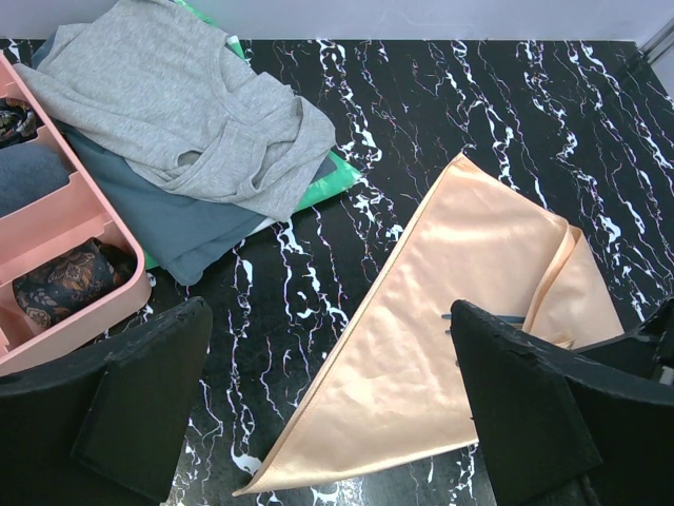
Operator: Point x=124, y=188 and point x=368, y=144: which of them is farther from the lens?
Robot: point x=368, y=144
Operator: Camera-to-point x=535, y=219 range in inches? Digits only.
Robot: 21
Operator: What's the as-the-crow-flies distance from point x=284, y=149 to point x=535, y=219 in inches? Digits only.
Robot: 13
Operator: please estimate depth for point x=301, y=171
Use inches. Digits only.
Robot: 17
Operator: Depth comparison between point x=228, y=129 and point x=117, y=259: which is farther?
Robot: point x=228, y=129
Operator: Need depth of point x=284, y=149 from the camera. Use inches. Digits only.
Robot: 18
